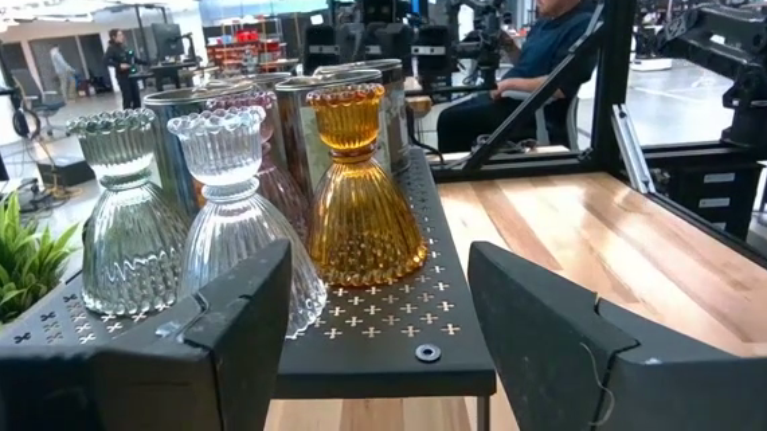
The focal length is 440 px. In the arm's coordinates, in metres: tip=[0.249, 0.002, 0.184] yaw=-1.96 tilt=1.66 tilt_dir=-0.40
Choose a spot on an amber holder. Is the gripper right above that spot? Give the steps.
Amber holder: pixel (364, 189)
Where the gripper would land: below the image
Offset right in the image ≈ -0.002 m
Offset up in the image ≈ 0.106 m
Image right, in the arm's axes = (cos(yaw), sin(yaw)) = (cos(-1.96), sin(-1.96)) = (-0.379, -0.925)
Image up, in the arm's axes = (-sin(yaw), cos(yaw)) = (0.925, -0.379)
Move = offset right × image right + offset up × image up = -0.002 × (-0.379, -0.925) + 0.106 × (0.925, -0.379) = (0.099, -0.038) m
Goal = tip + move = (0.249, 0.002) + (0.099, -0.038) = (0.348, -0.036) m
Distance to move = √(0.099² + (-0.038)²) = 0.106 m
Lined up (within 0.02 m)? 0.106 ≥ 0.02, so no
